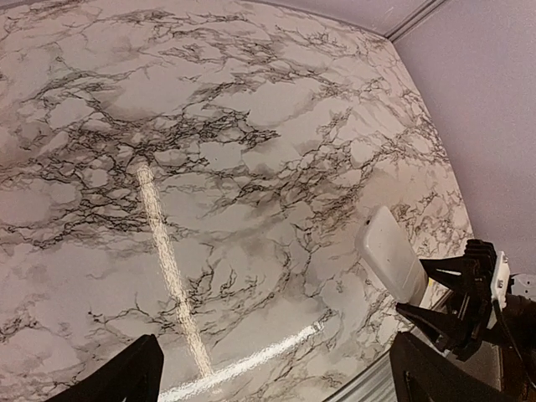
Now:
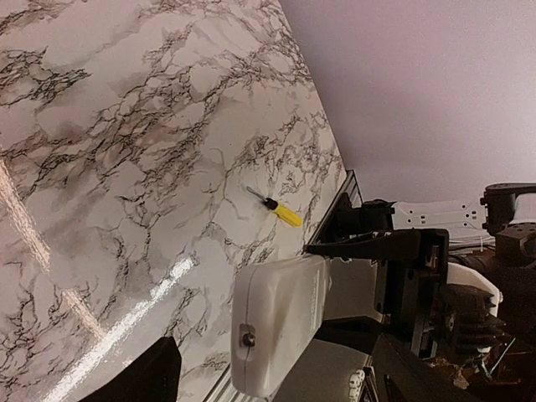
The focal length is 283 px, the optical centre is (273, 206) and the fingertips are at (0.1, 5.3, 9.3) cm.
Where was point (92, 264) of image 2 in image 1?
[264, 265]
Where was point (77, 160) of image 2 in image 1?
[267, 191]
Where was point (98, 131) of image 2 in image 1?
[284, 176]
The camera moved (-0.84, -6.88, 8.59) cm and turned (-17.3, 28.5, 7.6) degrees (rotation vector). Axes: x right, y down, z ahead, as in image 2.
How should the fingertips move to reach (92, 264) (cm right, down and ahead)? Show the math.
Match in image 1: (264, 265)
Lens distortion: too large to triangulate
Estimated depth ≈ 21.8 cm
Right of the camera ≈ -16.5 cm
Down from the camera ≈ 5.2 cm
From the fingertips = (right, down, depth) − fingertips = (-16.5, 5.2, 21.8) − (0.1, 5.3, 9.3) = (-16.6, -0.1, 12.5) cm
Between the fingers? no
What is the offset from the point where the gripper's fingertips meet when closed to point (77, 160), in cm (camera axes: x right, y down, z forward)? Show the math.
Match in image 1: (267, 191)
Lens distortion: too large to triangulate
Estimated depth ≈ 21.6 cm
Right of the camera ≈ -18.1 cm
Down from the camera ≈ -4.3 cm
From the fingertips = (right, down, depth) − fingertips = (-18.1, -4.3, 21.6) − (0.1, 5.3, 9.3) = (-18.2, -9.6, 12.3) cm
Between the fingers? no
